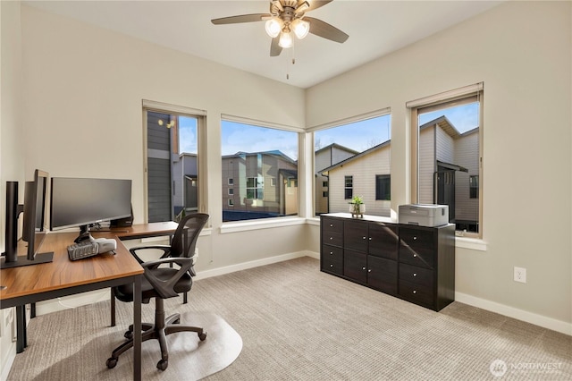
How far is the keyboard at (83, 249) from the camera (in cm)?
172.7
